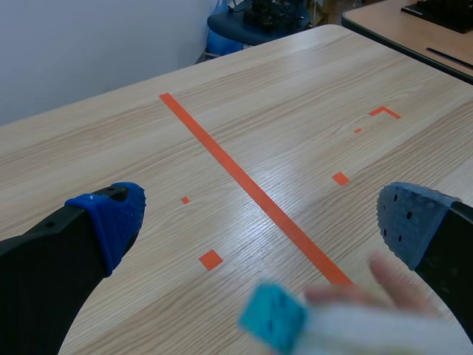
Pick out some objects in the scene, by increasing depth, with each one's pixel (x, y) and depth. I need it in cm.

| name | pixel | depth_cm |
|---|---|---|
| blue chair | [228, 24] | 148.9 |
| blue plastic bag | [216, 44] | 187.7 |

